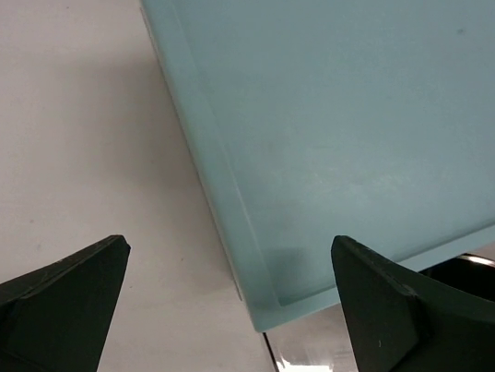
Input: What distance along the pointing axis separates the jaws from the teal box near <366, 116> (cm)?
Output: 7.4 centimeters
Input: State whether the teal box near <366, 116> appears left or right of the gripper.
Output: Right
